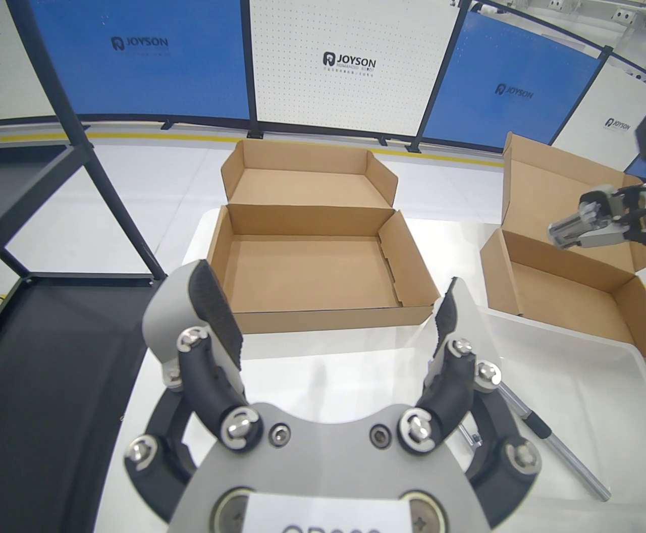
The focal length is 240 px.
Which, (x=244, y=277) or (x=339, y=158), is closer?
(x=244, y=277)

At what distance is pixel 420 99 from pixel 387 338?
2254 mm

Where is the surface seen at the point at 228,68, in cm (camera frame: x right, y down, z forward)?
(-63.9, -141.1, 163.5)

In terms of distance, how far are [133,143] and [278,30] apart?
1328 mm

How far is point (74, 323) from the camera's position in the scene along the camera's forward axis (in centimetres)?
45.4

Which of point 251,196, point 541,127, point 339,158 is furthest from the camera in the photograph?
point 541,127

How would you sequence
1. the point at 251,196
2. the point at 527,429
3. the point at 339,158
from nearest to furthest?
the point at 527,429 → the point at 251,196 → the point at 339,158

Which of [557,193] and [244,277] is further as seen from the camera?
[557,193]

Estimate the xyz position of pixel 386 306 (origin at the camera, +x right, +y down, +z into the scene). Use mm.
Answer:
(115, 64, 408)

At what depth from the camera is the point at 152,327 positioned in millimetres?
81

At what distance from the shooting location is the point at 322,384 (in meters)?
0.311

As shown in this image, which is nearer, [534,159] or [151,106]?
[534,159]

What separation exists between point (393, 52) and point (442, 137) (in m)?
0.854

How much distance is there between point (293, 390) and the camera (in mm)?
303

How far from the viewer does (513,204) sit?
485 millimetres

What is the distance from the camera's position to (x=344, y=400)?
0.300m

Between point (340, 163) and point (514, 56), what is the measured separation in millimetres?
2228

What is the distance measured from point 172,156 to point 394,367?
2.012 metres

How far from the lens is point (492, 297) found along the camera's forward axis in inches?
16.47

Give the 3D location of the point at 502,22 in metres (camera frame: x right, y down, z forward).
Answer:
(1.293, -1.726, 1.482)

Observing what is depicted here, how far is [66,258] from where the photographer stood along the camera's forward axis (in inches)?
40.42

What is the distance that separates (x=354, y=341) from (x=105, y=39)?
2.417 metres

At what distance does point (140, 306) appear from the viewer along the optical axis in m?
0.512
